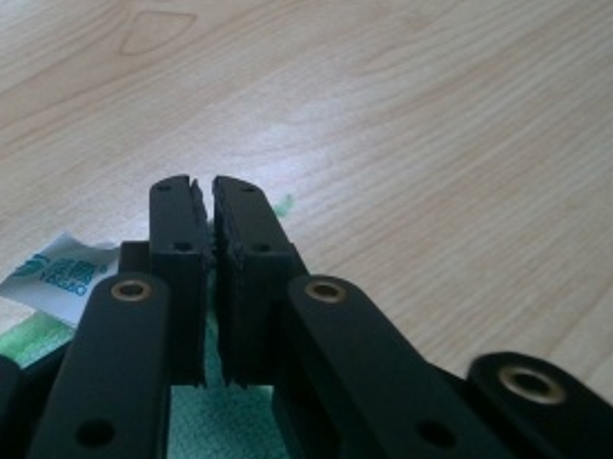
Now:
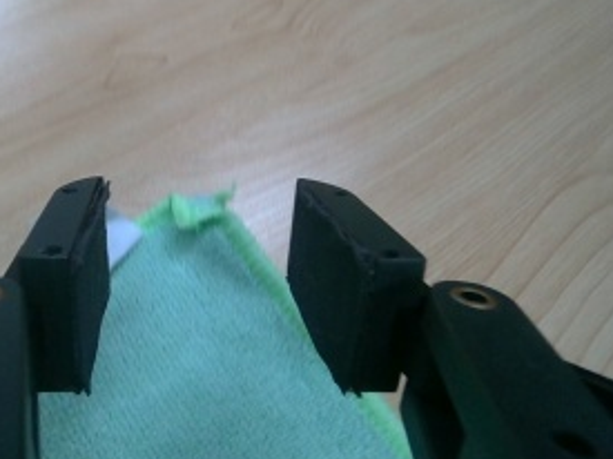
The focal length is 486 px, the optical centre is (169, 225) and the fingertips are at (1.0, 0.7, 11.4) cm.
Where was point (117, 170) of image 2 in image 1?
[135, 164]
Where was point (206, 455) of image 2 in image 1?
out of view
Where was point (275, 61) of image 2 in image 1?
[331, 20]
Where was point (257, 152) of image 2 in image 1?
[308, 141]
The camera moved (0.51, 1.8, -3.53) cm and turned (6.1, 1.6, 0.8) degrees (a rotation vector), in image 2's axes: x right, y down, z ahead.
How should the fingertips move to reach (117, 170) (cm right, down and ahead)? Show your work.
Same point in image 1: (135, 164)
Lens distortion: small
Corrected for the turn = (135, 164) rotated by (-6.1, -1.6, -0.8) degrees = (121, 217)
Shift in y = 217 - 170 = 47 px
Pixels from centre = 217 - 225 = -8 px
Depth = (focal length * move down - pixels from centre * move ahead) / shift = (486 * 1.8 - (-8) * (-3.53)) / 47 = (874.8 - 28.24) / 47 = 846.56 / 47 = 18.0 cm
Right of the camera = (x - centre x) * depth / focal length = (117 - 169) * 18.0 / 486 = -1.9 cm
Down from the camera = (y - centre y) * depth / focal length = (170 - 225) * 18.0 / 486 = -2.0 cm
Offset = (right, down, depth) - fingertips = (-1.9, -2.0, 18.0) - (1.0, 0.7, 11.4) = (-2.9, -2.7, 6.6) cm
Is that point where the fingertips would close? no
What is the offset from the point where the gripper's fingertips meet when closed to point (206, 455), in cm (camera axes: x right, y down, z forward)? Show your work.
Same point in image 1: out of view, so can't triangulate
Depth by eye: about 13.6 cm
Right of the camera = (x - centre x) * depth / focal length = (206 - 169) * 13.6 / 486 = 1.0 cm
Down from the camera = (y - centre y) * depth / focal length = (455 - 225) * 13.6 / 486 = 6.4 cm
Offset = (right, down, depth) - fingertips = (1.0, 6.4, 13.6) - (1.0, 0.7, 11.4) = (0.0, 5.7, 2.2) cm
Is that point where the fingertips would close? no
